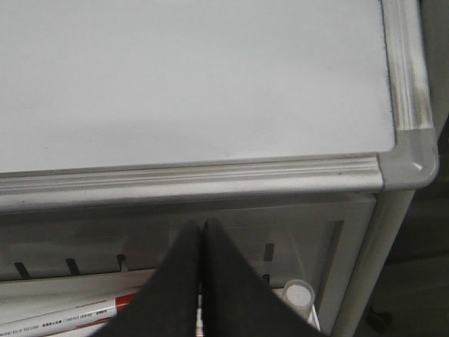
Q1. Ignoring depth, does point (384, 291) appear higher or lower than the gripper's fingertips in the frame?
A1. In the frame, point (384, 291) appears lower than the gripper's fingertips.

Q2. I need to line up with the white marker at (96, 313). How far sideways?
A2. 3.4 inches to the left to line up with the white marker at (96, 313).

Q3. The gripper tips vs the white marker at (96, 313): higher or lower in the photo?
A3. The gripper tips are higher in the photo.

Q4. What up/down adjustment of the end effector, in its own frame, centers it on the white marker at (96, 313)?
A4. Go 6.3 inches down.

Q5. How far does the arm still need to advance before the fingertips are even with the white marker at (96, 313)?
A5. 5.4 inches from the fingertips.

